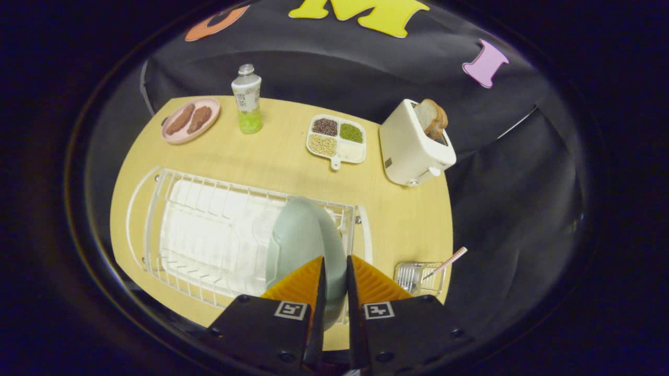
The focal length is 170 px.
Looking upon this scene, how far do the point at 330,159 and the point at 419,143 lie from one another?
23.6 centimetres

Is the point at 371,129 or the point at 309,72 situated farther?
the point at 371,129

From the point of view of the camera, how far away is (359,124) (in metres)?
0.564

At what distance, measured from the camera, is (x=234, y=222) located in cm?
29.1

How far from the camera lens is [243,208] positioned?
310 millimetres

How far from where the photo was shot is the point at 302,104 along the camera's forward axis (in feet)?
1.673

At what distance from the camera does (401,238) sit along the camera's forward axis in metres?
0.422

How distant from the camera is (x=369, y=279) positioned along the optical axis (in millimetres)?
102

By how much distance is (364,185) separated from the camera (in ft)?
1.491

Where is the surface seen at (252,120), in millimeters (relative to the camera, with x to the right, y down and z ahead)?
(-221, -209, 347)

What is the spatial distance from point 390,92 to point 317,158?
398mm

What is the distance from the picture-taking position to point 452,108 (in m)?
0.490

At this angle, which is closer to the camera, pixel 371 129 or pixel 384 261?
pixel 384 261

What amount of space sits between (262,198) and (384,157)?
357 mm

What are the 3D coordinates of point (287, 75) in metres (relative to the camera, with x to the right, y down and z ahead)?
(-0.180, -0.464, 0.424)

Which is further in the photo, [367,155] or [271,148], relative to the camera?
[367,155]

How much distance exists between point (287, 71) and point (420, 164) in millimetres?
543

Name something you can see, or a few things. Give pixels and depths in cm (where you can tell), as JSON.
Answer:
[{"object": "small wire basket", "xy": [418, 277]}, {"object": "pale green plate", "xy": [300, 238]}, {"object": "wooden table", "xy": [277, 156], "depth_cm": 39.8}, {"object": "white wire dish rack", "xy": [209, 230]}]
